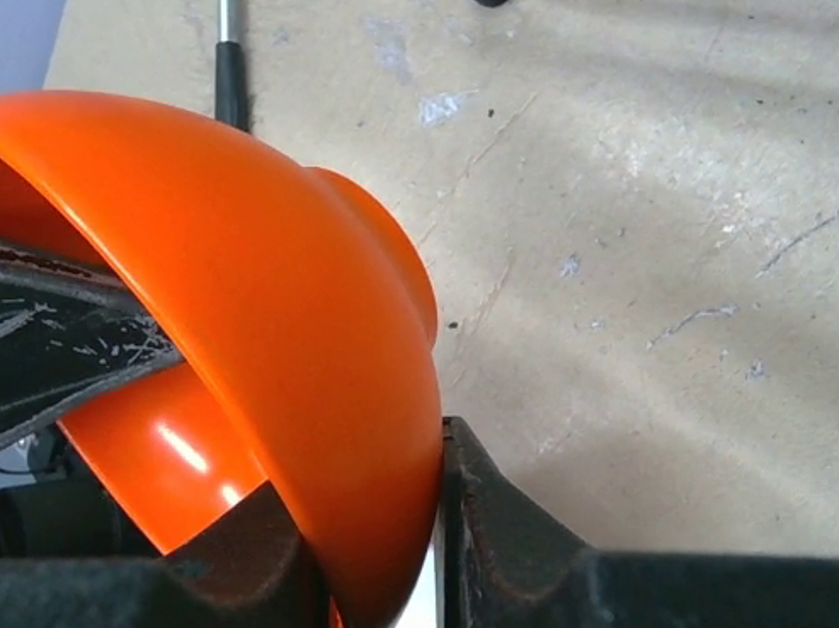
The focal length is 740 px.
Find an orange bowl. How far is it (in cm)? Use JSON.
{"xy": [259, 254], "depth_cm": 9.0}
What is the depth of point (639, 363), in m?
0.246
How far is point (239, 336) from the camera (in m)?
0.084
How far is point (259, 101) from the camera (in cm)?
36.4
